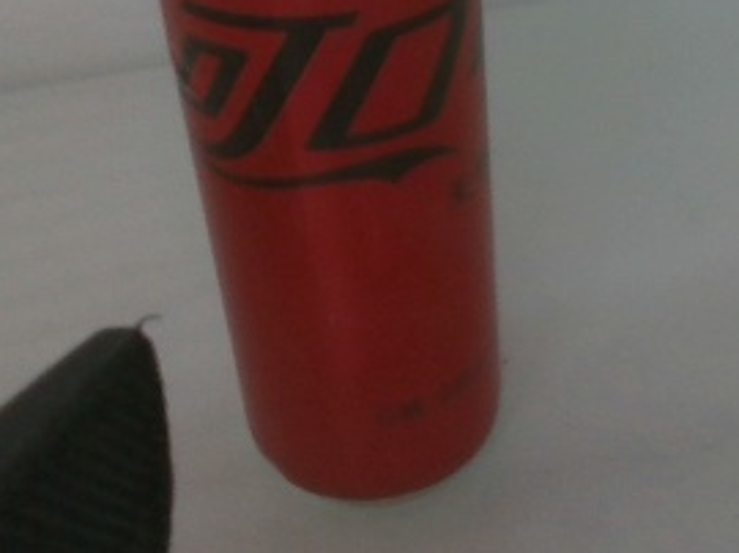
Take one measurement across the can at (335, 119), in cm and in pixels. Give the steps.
True size ≈ 5.2 cm
Endpoints: (189, 138), (485, 101)
Size in the image = √((485 - 189)² + (138 - 101)²) = 298 px
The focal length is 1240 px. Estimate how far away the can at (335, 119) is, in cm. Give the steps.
Distance = focal length × true size / size in the image = 1240 × 5.2 / 298 = 21.6 cm
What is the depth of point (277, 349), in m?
0.240
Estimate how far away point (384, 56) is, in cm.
19.7
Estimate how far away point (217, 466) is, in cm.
27.6
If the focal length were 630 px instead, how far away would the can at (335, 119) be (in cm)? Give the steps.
Distance = focal length × true size / size in the image = 630 × 5.2 / 298 = 11.0 cm
